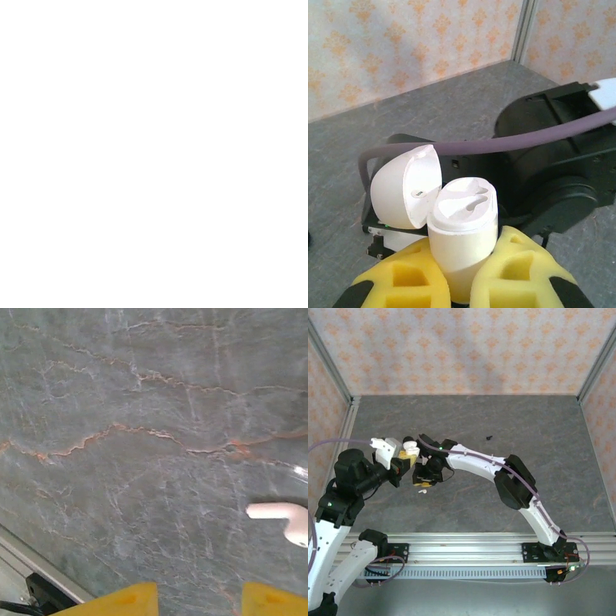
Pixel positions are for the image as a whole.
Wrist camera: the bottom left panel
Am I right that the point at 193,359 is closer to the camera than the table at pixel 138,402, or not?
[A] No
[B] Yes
B
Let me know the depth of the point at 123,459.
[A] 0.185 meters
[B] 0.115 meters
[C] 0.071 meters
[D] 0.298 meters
A
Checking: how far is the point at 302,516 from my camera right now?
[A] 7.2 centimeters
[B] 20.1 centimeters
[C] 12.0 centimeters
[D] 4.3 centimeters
C
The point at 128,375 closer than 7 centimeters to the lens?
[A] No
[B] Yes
A
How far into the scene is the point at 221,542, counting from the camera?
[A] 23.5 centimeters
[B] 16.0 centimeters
B
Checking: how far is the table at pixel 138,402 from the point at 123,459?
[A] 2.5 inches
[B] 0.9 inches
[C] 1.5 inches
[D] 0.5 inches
C
